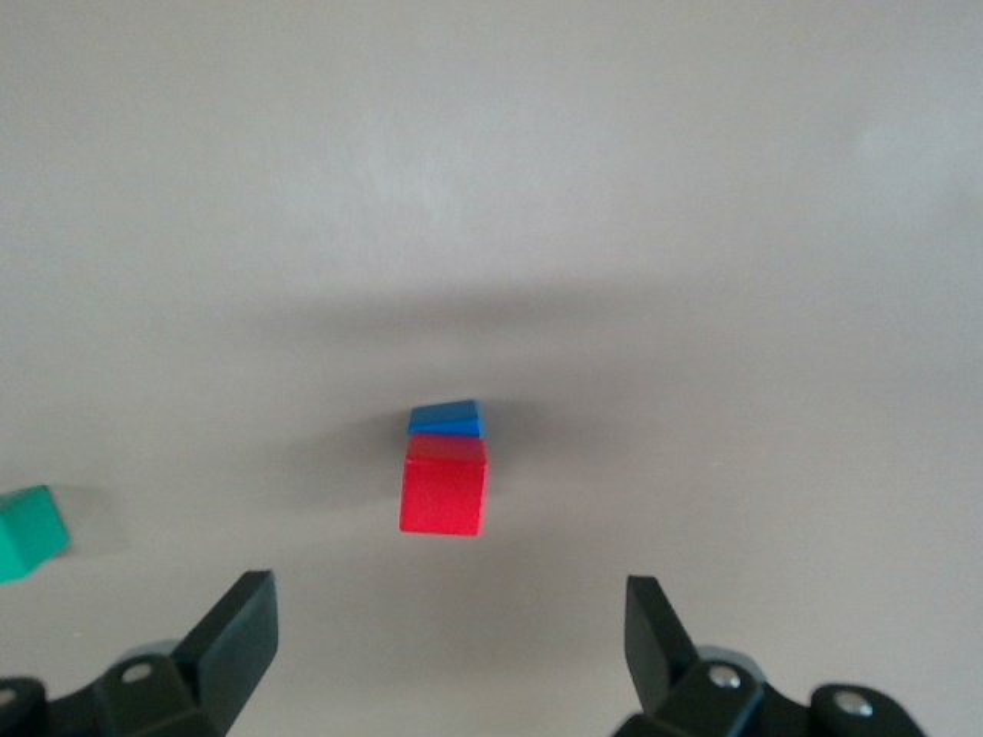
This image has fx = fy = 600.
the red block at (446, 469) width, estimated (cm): 5
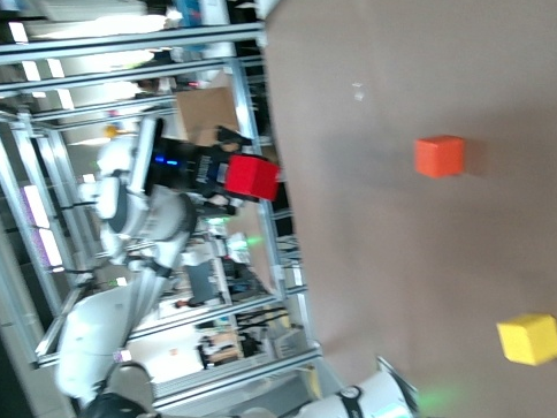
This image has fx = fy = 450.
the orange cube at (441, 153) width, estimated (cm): 7
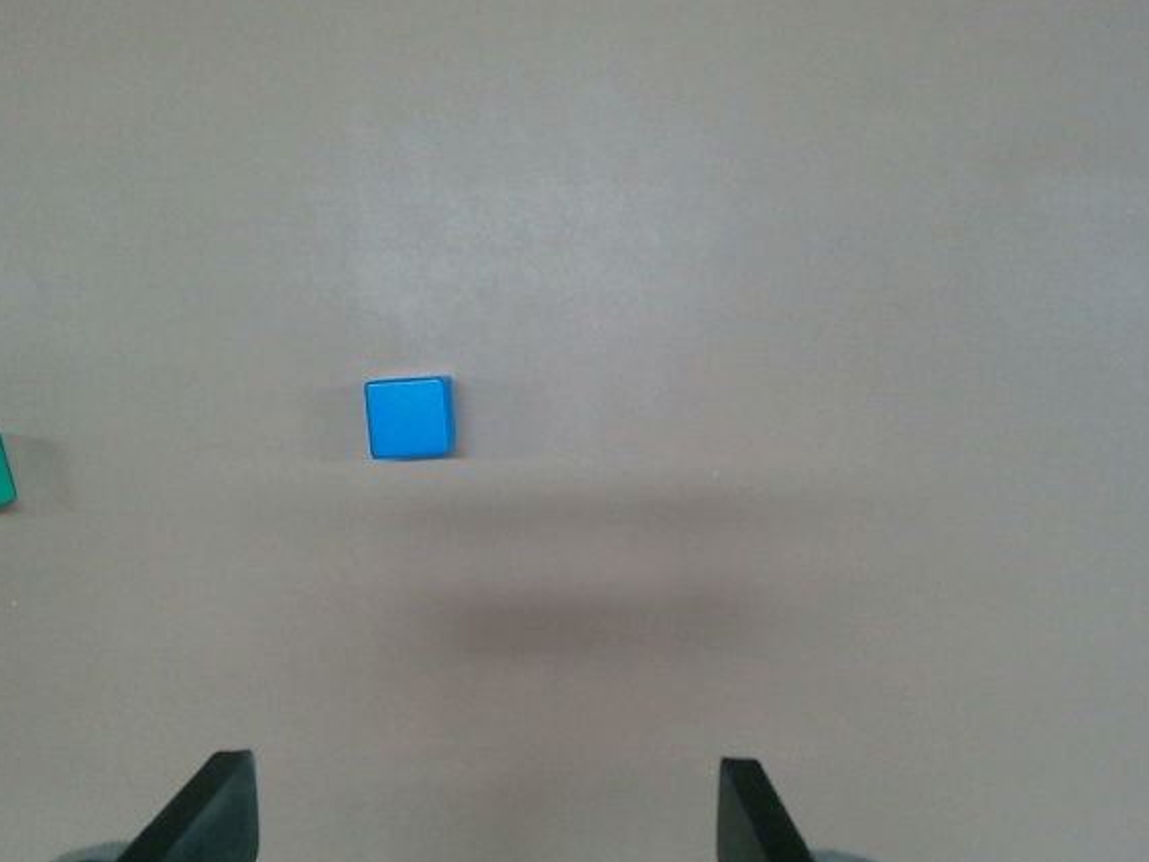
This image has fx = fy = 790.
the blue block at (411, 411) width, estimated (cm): 5
